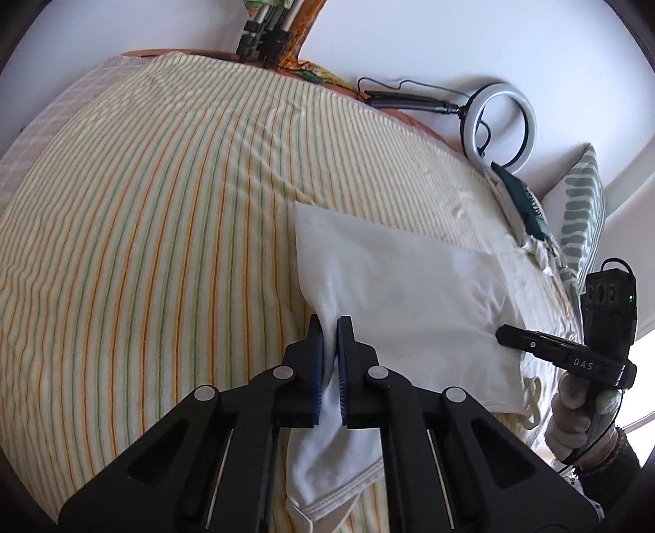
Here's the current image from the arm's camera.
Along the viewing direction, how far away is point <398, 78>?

387 millimeters.

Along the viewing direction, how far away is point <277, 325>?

127 millimeters.

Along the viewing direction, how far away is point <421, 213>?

246 millimeters.

